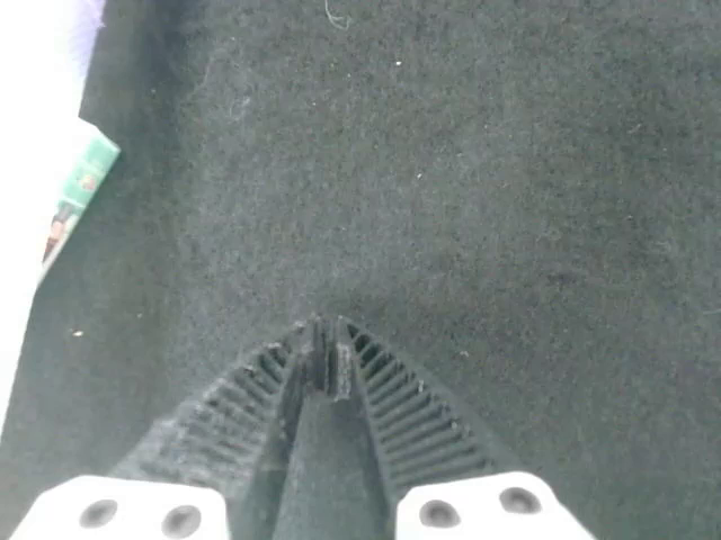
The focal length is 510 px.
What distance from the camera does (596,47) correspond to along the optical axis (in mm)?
150

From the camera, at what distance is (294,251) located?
0.149 m

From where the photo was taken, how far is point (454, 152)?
151 mm

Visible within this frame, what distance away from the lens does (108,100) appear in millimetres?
155

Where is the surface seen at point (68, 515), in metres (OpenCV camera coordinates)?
(-0.039, 0.035, 0.070)

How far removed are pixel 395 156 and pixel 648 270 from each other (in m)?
0.077

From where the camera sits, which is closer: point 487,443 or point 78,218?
point 487,443

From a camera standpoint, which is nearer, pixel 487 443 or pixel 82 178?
pixel 487 443

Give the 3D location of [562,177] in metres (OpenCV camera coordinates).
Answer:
(0.060, -0.025, 0.148)

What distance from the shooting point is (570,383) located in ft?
0.457

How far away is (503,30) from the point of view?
0.505 feet

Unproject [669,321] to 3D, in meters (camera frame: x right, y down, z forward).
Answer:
(0.086, 0.015, 0.139)

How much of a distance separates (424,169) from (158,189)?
8.0 centimetres

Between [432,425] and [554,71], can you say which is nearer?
[432,425]

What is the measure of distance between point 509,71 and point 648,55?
39 millimetres

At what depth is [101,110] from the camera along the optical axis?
0.507 feet

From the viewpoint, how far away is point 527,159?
14.9 cm

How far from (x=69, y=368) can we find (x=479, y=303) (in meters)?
0.118

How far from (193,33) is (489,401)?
14.2cm

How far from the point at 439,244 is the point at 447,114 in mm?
41

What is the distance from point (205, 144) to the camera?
0.157m
